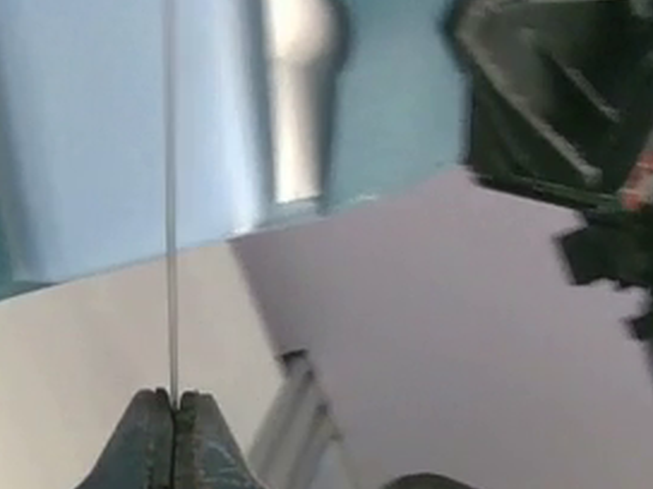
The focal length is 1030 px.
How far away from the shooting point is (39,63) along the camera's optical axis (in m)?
0.223

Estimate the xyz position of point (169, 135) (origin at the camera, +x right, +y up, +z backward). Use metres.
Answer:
(-0.038, 0.026, -0.245)

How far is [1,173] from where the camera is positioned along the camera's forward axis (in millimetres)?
229

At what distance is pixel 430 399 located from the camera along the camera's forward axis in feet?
2.761

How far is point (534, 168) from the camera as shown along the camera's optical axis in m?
0.344

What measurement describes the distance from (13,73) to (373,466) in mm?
688

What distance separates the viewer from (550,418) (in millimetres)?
836

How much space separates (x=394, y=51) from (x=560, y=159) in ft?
0.256

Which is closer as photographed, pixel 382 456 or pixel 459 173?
pixel 459 173

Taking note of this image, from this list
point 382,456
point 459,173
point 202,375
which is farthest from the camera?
point 382,456

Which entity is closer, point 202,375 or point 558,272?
point 202,375

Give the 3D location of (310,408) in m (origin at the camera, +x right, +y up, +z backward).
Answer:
(-0.014, -0.126, -0.787)

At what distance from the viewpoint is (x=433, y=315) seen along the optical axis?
0.821m

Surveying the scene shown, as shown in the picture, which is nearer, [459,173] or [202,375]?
[202,375]

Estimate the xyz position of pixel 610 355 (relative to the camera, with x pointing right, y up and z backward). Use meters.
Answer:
(0.212, -0.086, -0.815)

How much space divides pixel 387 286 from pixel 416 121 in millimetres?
527

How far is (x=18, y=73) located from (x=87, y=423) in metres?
0.274

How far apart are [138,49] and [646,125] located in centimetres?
17.9

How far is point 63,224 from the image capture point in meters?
0.237

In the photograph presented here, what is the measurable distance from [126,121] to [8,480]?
211 mm

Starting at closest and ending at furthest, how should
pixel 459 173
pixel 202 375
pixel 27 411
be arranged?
pixel 27 411, pixel 202 375, pixel 459 173

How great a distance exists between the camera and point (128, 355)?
1.725 feet

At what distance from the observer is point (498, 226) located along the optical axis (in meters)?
0.795
